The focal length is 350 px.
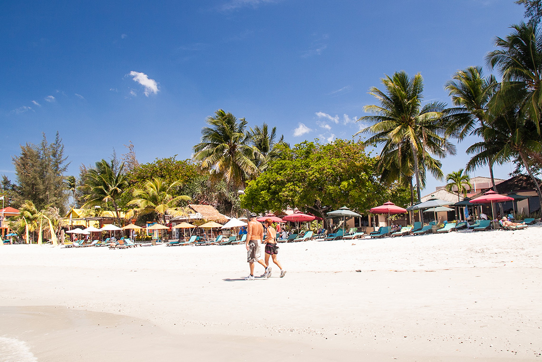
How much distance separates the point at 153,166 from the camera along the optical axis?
35188mm

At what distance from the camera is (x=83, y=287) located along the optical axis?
8609mm

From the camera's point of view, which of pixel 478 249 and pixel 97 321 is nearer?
pixel 97 321

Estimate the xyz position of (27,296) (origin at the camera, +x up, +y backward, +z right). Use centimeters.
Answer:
(-264, -803, -559)

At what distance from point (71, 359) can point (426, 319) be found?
14.2ft

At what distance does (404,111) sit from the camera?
2212 centimetres

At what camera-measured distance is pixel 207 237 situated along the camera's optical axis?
25.7m

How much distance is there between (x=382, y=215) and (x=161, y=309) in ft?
113

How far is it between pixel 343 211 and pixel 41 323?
17.1m

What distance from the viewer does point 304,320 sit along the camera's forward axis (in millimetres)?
4859

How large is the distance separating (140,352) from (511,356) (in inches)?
154

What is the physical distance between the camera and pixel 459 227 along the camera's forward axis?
17.5 metres

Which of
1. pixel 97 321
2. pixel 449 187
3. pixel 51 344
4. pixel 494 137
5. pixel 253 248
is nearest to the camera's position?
pixel 51 344

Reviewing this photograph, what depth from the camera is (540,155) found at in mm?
18891

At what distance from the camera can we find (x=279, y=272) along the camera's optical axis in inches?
373

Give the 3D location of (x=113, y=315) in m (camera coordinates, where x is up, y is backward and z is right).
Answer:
(-2.24, -5.86, -2.64)

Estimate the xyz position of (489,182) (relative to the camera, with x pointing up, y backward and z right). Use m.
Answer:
(-0.13, -39.16, 24.53)

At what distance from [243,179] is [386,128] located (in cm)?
1246

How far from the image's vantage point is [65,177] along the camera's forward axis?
1975 inches

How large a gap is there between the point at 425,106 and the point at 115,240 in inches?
921

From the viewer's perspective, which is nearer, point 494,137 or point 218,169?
point 494,137

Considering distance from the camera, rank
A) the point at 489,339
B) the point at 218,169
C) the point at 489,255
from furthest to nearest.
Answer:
the point at 218,169, the point at 489,255, the point at 489,339

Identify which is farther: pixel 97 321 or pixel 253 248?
pixel 253 248
